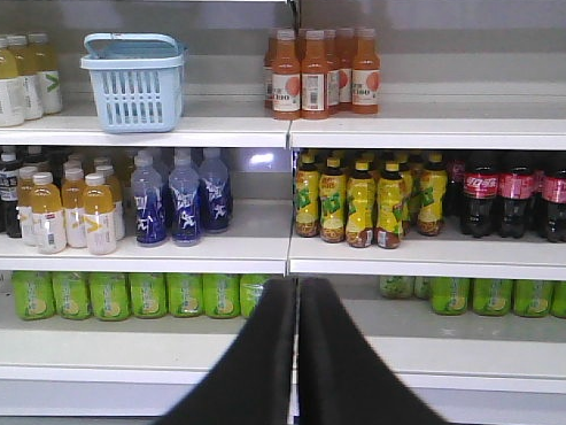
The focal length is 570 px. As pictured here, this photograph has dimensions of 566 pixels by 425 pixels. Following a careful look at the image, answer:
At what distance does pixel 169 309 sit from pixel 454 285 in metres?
0.754

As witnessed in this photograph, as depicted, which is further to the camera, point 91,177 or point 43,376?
point 43,376

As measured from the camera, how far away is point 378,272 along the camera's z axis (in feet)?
4.202

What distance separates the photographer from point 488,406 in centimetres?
133.3

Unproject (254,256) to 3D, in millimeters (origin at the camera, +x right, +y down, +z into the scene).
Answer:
(-66, 102, 1312)

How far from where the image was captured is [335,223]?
1342 millimetres

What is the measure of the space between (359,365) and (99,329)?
4.981 feet

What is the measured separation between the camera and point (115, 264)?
131.9 cm

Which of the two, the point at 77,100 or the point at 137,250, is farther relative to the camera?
the point at 77,100

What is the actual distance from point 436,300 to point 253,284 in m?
0.487

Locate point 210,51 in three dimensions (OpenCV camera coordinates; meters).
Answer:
(-0.189, -0.421, 1.468)

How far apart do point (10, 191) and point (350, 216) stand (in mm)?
808

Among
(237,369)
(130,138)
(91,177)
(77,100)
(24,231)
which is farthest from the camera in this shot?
(77,100)

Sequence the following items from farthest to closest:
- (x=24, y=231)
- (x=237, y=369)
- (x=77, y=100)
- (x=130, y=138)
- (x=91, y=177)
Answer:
(x=77, y=100)
(x=24, y=231)
(x=91, y=177)
(x=130, y=138)
(x=237, y=369)

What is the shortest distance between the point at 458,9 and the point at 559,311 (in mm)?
819

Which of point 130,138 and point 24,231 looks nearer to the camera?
point 130,138

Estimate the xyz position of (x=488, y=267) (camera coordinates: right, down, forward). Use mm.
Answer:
(452, 120, 1253)

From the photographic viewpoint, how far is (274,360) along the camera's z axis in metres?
0.085

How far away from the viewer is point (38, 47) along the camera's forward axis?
4.255 feet

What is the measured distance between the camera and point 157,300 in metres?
1.522

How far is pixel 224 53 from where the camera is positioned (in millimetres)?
1467

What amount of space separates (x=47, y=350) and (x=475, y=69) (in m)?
1.271

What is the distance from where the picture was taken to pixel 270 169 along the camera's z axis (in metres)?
1.595
